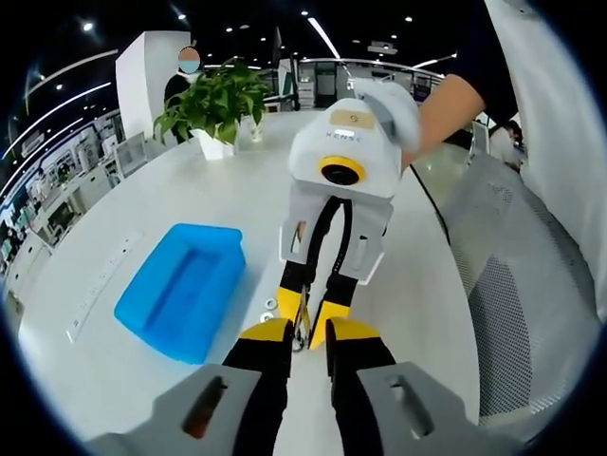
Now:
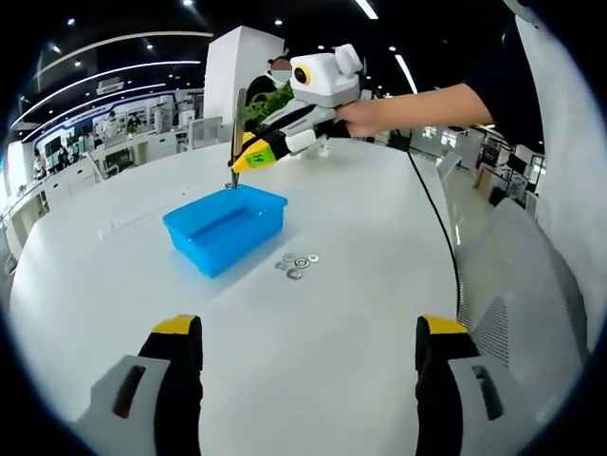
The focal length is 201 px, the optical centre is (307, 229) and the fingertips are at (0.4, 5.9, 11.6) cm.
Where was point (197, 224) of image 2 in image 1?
[150, 301]
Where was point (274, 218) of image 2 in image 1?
[235, 258]
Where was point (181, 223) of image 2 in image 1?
[133, 310]
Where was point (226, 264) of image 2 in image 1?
[205, 343]
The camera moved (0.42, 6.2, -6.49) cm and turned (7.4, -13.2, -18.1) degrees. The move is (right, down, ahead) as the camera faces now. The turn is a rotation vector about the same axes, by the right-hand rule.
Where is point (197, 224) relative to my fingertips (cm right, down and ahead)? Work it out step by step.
Same point in image 1: (150, 301)
Lens distortion: large, but it mostly cancels out here
With the camera's turn undone = (150, 301) rotated by (-7.4, 13.2, 18.1) degrees = (194, 277)
Shift in y = 277 - 224 = 53 px
Pixels from centre = 277 - 229 = 48 px
Depth = (focal length · move down - pixels from centre · move ahead) / shift = (201 · 6.2 - 48 · (-6.49)) / 53 = (1246.2 - (-311.52)) / 53 = 1557.72 / 53 = 29.4 cm
Right of the camera ≈ -18.0 cm
Down from the camera ≈ -0.7 cm
Offset = (right, down, depth) - fingertips = (-18.0, -0.7, 29.4) - (0.4, 5.9, 11.6) = (-18.4, -6.6, 17.8) cm
Between the fingers? no
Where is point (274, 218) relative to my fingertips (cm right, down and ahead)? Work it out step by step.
Same point in image 1: (235, 258)
Lens distortion: small
With the camera's turn undone = (235, 258) rotated by (-7.4, 13.2, 18.1) degrees = (273, 266)
Shift in y = 266 - 218 = 48 px
Pixels from centre = 266 - 229 = 37 px
Depth = (focal length · move down - pixels from centre · move ahead) / shift = (201 · 6.2 - 37 · (-6.49)) / 48 = (1246.2 - (-240.13)) / 48 = 1486.33 / 48 = 31.0 cm
Right of the camera = (x - centre x) · depth / focal length = (274 - 307) · 31.0 / 201 = -5.1 cm
Down from the camera = (y - centre y) · depth / focal length = (218 - 229) · 31.0 / 201 = -1.7 cm
Offset = (right, down, depth) - fingertips = (-5.1, -1.7, 31.0) - (0.4, 5.9, 11.6) = (-5.5, -7.6, 19.4) cm
Between the fingers? no
